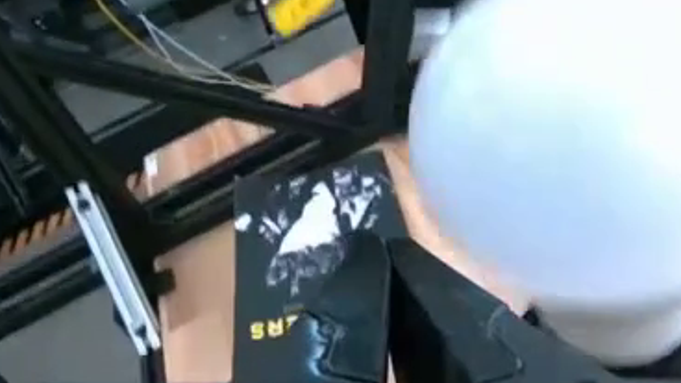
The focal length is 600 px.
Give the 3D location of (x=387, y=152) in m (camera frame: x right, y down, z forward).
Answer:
(0.044, -0.037, 0.564)

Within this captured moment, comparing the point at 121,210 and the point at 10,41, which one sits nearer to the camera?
the point at 10,41

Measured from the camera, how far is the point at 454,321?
0.239ft

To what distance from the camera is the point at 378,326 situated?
0.071 meters

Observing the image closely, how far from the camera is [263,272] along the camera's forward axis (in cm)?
46.6

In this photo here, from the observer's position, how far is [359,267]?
0.298ft

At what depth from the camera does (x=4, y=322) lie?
0.566 metres

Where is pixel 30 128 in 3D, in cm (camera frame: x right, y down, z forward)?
(-24.3, -4.9, 46.3)

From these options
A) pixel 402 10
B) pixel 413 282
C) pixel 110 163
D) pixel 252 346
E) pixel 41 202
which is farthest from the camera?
pixel 41 202

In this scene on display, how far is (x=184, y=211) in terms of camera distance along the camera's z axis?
58.8 centimetres

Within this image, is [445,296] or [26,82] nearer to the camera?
[445,296]

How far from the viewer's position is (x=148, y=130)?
2.500 m

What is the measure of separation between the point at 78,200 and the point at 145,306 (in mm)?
106

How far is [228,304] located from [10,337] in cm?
27.5

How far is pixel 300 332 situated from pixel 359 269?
0.022 metres

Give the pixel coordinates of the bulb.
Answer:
(607,156)

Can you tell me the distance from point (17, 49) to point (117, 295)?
0.681ft

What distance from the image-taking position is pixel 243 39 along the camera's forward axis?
9.113 ft
